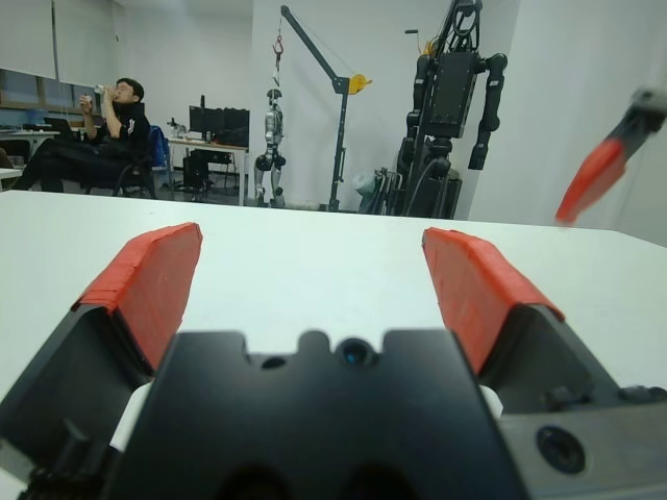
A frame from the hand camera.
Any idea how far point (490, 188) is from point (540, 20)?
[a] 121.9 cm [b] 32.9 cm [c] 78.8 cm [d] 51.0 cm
[a]
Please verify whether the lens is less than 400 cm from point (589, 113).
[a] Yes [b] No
[a]
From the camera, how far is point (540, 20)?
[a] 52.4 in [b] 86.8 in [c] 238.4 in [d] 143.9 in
[b]
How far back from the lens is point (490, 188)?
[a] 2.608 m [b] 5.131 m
[a]
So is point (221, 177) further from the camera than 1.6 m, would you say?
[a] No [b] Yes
[b]
